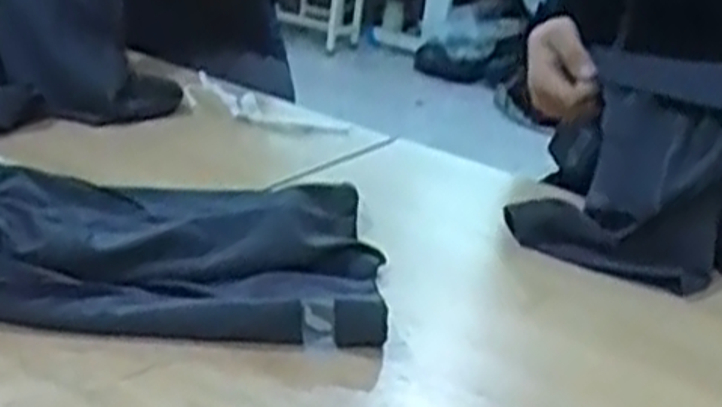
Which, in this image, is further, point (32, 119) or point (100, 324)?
point (32, 119)

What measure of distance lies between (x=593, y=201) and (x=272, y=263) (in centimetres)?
33.7

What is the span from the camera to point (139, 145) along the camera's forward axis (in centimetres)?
111.2

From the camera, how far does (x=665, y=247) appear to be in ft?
3.174

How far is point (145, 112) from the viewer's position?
1.146 m

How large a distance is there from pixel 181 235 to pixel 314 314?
5.58 inches

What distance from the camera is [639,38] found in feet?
3.936

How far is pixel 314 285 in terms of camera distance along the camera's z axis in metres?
0.781

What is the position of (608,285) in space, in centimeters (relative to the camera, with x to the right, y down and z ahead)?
(21.5, 7.2, 88.8)

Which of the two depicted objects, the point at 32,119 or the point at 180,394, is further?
the point at 32,119

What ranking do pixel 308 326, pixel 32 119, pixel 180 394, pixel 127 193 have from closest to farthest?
pixel 180 394 < pixel 308 326 < pixel 127 193 < pixel 32 119

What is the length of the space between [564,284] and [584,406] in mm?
183

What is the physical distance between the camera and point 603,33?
1.246 meters

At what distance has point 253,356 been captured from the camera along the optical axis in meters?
0.729

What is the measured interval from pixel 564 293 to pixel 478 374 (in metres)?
0.164

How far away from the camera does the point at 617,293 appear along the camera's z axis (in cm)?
89.0

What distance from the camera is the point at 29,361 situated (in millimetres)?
693

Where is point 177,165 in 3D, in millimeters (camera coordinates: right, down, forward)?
(-205, -42, 1142)

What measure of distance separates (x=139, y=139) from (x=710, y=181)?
595 millimetres

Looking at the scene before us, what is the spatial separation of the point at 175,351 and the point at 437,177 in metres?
0.564

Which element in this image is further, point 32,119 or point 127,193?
point 32,119

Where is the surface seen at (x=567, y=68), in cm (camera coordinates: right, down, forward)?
(20.6, -13.4, 103.2)

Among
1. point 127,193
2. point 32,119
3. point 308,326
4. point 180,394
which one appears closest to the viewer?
point 180,394
